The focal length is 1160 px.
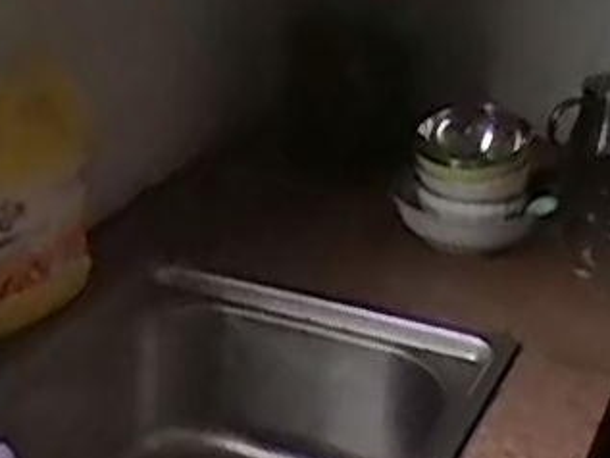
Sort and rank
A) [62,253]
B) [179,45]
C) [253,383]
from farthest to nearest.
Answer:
[179,45] > [253,383] > [62,253]

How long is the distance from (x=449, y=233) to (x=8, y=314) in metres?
0.431

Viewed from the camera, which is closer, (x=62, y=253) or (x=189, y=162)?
(x=62, y=253)

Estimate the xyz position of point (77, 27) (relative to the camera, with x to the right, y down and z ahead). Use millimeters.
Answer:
(-235, -208, 1208)

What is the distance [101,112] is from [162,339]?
30.4 cm

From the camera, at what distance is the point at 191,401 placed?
111.4 centimetres

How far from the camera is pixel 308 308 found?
108.5cm

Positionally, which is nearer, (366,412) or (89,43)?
(366,412)

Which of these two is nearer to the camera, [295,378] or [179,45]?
[295,378]

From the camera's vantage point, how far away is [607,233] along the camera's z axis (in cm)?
119.6

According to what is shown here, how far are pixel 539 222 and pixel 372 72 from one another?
8.63 inches

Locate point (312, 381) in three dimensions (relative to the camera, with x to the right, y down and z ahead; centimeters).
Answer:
(0.7, 14.5, 110.0)

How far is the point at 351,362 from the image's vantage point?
42.33 inches

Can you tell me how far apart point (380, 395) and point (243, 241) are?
12.19 inches

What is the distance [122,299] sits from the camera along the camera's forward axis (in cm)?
107.6

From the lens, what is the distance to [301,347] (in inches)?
43.05

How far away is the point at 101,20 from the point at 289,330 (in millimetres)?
385

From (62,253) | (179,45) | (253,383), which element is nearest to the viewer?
(62,253)

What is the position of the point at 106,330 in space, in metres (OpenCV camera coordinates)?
(-0.182, 0.093, 1.073)

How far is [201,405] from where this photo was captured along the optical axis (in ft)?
3.645

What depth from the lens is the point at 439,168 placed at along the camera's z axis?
1.114 metres

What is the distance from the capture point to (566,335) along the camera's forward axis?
1.179 m

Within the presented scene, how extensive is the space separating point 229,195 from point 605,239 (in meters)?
0.408
